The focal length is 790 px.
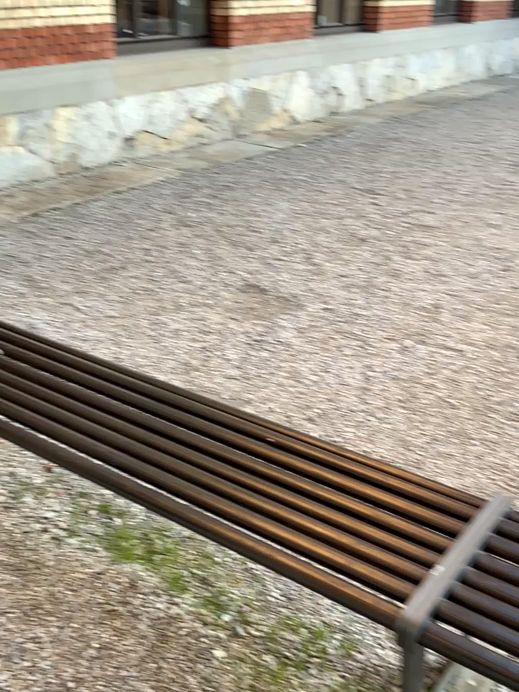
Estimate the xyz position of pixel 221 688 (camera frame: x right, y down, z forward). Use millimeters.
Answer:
(-95, 858, 1949)

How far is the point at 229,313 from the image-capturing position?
4236 millimetres

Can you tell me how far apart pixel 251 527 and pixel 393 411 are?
1.65m

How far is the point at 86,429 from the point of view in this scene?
2.14 m

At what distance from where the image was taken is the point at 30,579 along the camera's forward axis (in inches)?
90.4

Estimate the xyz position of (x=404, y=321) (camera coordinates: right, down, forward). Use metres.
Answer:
(0.76, -0.13, 4.19)

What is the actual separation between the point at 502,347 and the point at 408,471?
4.81 feet

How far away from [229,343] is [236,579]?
173 cm

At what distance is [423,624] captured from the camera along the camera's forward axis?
152 cm

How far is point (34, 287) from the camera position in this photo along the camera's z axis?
14.8ft

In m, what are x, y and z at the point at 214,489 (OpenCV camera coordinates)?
(-0.11, 0.34, 1.89)

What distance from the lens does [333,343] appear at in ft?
12.9

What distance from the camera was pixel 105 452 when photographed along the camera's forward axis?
202 cm

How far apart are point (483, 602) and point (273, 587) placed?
2.80 feet

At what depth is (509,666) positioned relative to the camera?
4.66 feet

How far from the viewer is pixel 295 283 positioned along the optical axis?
183 inches
